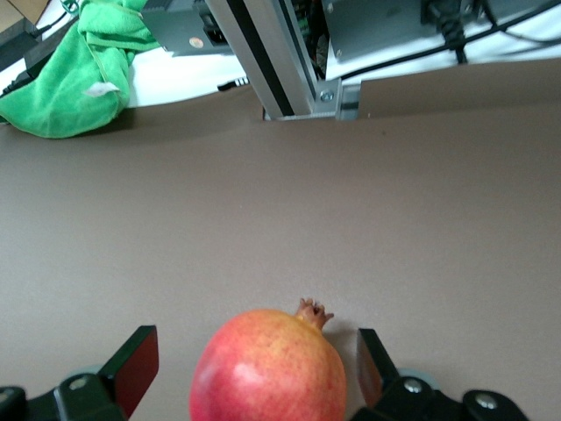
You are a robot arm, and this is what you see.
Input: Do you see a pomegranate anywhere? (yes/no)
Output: yes
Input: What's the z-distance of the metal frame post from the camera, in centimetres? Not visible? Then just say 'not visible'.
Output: 24.3
